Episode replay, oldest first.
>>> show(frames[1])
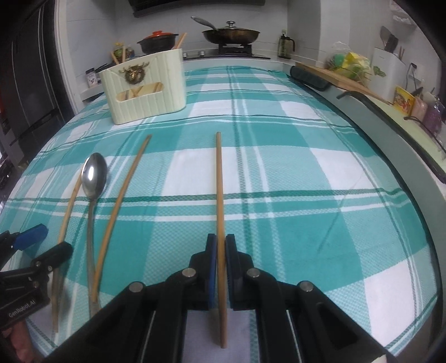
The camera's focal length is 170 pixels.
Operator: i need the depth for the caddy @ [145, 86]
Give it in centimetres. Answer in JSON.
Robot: {"result_cm": 23.9}
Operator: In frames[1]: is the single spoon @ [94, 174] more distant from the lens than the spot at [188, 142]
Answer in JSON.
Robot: {"result": false}
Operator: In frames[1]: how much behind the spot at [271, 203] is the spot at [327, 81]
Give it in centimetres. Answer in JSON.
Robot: {"result_cm": 14.6}
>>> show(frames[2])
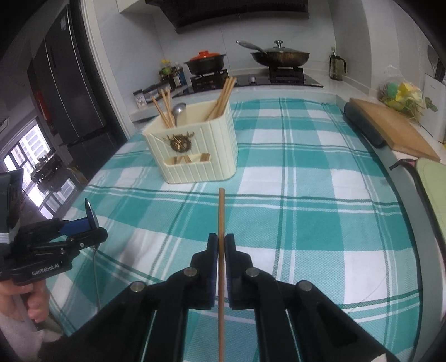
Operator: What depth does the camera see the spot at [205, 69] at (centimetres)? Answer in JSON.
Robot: {"result_cm": 75.0}
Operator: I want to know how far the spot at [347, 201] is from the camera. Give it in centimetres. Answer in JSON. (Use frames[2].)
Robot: {"result_cm": 23.0}
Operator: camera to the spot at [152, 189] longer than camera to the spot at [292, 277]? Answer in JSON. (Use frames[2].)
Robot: {"result": true}
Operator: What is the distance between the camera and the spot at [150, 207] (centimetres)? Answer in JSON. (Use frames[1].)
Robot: {"result_cm": 14.9}
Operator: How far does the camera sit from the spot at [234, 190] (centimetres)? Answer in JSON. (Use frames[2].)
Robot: {"result_cm": 30.5}
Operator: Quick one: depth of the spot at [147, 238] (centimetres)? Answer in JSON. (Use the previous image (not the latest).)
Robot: {"result_cm": 12.8}
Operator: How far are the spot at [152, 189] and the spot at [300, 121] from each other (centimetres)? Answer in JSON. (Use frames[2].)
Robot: {"result_cm": 45.3}
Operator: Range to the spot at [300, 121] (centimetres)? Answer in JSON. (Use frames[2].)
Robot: {"result_cm": 44.2}
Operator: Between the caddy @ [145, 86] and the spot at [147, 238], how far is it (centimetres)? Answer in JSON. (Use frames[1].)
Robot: {"result_cm": 26.1}
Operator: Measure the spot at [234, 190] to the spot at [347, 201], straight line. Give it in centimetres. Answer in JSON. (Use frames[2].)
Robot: {"result_cm": 20.4}
